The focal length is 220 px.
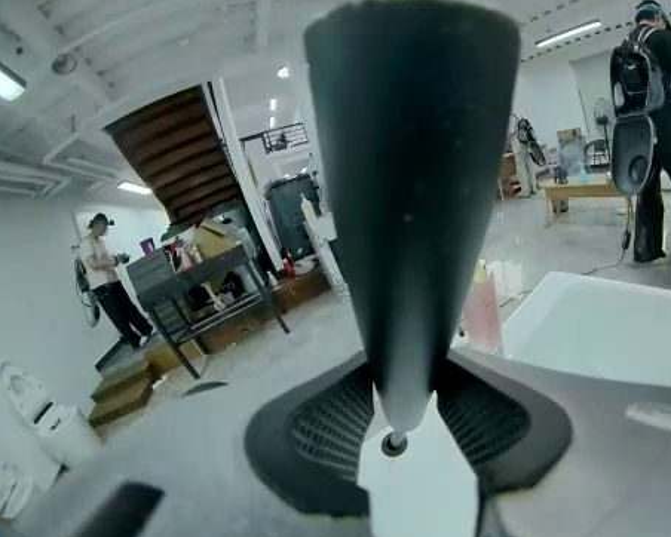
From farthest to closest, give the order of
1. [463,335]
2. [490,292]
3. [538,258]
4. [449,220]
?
[538,258] → [463,335] → [490,292] → [449,220]

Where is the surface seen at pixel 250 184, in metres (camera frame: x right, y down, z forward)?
(-0.989, -0.915, 2.453)

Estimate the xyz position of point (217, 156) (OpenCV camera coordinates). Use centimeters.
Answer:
(-183.6, -160.2, 309.3)

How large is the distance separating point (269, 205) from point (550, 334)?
266.7cm

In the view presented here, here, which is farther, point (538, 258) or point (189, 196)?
point (189, 196)

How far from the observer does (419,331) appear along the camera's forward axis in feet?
0.202

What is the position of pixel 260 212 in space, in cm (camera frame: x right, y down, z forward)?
(-84.2, -59.8, 247.6)

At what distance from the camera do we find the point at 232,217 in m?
3.062

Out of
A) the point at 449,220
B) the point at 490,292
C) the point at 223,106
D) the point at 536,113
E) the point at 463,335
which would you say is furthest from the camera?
the point at 536,113

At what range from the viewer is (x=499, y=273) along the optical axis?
1.455 meters

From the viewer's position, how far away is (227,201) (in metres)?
3.825

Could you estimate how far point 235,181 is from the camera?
361.8 centimetres

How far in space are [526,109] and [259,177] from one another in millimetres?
6104

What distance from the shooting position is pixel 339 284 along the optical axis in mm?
2103

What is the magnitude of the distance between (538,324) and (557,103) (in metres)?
6.150

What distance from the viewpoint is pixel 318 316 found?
210.7cm

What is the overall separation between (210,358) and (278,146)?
7162 millimetres

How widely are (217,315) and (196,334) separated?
10.20 inches

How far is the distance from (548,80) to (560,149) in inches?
66.97

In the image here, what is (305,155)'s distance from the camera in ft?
24.204

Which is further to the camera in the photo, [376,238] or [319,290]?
[319,290]

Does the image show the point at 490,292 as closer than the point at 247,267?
Yes

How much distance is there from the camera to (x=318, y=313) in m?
2.154
